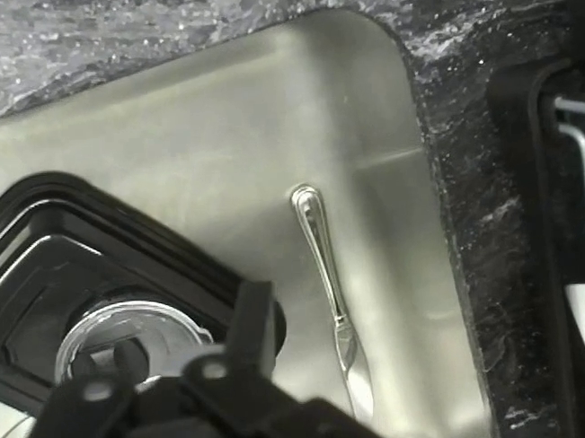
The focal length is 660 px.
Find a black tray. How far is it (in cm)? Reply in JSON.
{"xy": [60, 250], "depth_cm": 37.8}
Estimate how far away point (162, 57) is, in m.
0.275
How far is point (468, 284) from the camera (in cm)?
36.8
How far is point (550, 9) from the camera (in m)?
0.329
